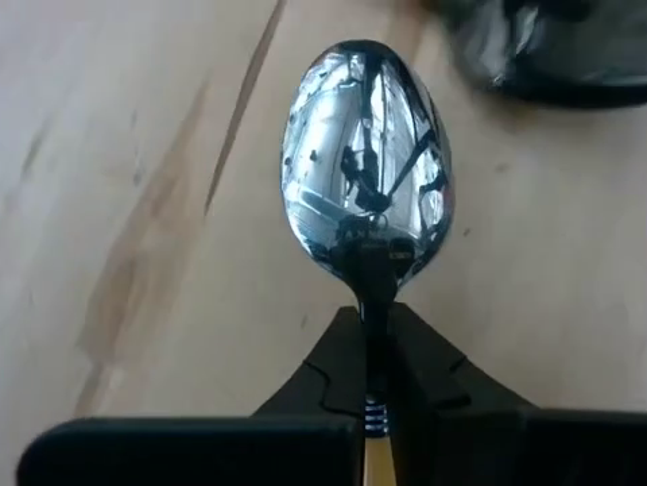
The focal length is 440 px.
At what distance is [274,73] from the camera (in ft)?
0.43

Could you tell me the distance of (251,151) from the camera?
12.8 cm

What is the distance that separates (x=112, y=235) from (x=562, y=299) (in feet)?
0.43

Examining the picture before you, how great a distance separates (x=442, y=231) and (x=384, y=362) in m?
0.04

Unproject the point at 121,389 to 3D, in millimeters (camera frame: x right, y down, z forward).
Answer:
(-57, 41, 122)

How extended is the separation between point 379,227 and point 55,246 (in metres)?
0.09

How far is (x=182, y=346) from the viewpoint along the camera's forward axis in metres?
0.12

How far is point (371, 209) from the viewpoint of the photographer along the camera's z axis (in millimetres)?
98

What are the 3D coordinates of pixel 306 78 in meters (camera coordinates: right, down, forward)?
(-0.004, -0.039, 0.105)

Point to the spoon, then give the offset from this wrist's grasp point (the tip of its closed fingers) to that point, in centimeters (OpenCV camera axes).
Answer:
(361, 170), offset (-0.2, -3.6, -1.1)

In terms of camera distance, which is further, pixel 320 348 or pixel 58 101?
pixel 58 101

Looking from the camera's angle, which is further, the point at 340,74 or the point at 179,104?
the point at 179,104

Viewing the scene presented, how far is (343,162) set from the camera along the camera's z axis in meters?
0.10

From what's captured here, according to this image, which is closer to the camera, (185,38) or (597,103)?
(597,103)

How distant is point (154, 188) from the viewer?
127 mm

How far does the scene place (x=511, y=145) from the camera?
0.420ft

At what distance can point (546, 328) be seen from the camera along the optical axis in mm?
123

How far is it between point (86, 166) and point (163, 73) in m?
0.04
